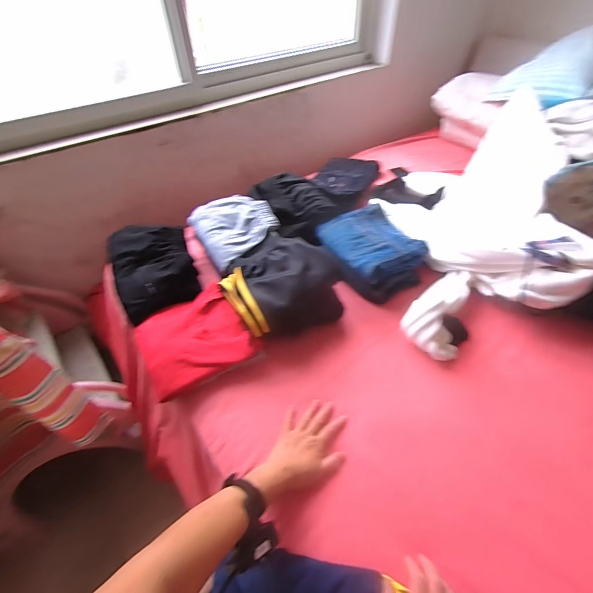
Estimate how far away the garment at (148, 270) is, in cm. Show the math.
Edge pixels: (127, 226), (156, 313)
Actual size ~ 21.8 cm
Apparent size = sqrt((156 - 127)**2 + (313 - 226)**2) = 92 px
Focal length ~ 330 px
Distance = focal length * actual size / apparent size = 330 * 21.8 / 92 = 78.2 cm
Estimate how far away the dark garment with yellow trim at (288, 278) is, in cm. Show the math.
Edge pixels: (221, 279), (340, 279)
Actual size ~ 27.0 cm
Apparent size = 340 - 221 = 119 px
Distance = focal length * actual size / apparent size = 330 * 27.0 / 119 = 74.9 cm
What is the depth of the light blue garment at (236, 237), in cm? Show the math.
Edge pixels: (202, 245), (267, 203)
Actual size ~ 20.4 cm
Apparent size = sqrt((267 - 202)**2 + (245 - 203)**2) = 77 px
Distance = focal length * actual size / apparent size = 330 * 20.4 / 77 = 87.4 cm
